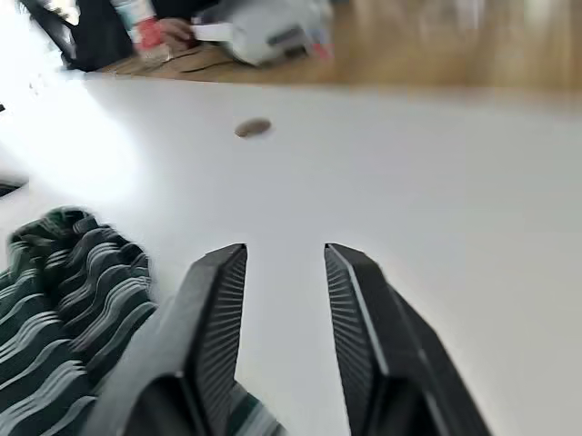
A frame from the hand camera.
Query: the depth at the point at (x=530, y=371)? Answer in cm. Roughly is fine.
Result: 15 centimetres or so.
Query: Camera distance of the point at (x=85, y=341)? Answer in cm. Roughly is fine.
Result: Depth: 19 centimetres.
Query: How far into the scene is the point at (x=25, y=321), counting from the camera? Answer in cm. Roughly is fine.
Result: Looks like 20 centimetres.
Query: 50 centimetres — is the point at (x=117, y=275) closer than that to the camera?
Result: yep
